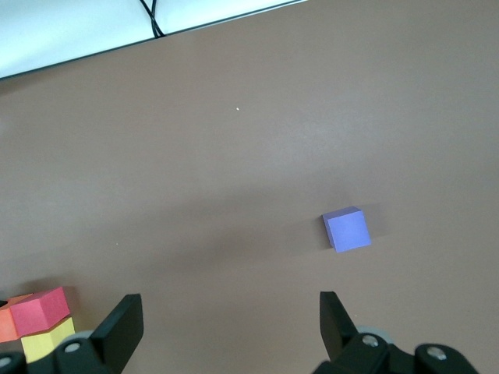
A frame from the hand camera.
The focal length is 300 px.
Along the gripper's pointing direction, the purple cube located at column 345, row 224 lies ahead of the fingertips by 0.339 m.
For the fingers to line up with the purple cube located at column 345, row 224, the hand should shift 0.173 m right.
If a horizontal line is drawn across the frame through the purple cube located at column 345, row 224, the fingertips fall below it.
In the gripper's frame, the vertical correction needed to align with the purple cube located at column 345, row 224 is 0.040 m down.
